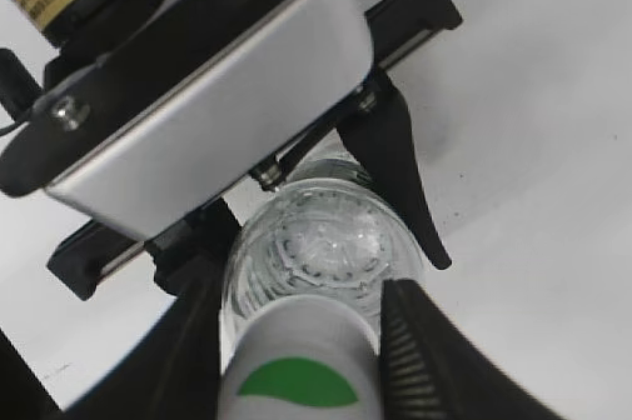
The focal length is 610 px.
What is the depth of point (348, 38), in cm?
11.6
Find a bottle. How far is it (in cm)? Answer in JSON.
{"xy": [313, 258], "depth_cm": 17.1}
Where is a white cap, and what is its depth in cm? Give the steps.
Location: (299, 408)
Edges: (222, 395), (379, 395)
Apparent size = 379 − 222 = 157 px
True size ≈ 2.8 cm
Distance from the camera = focal length × true size ÷ apparent size = 610 × 2.8 ÷ 157 = 10.9 cm
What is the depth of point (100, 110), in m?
0.117
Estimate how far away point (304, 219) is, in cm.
17.4
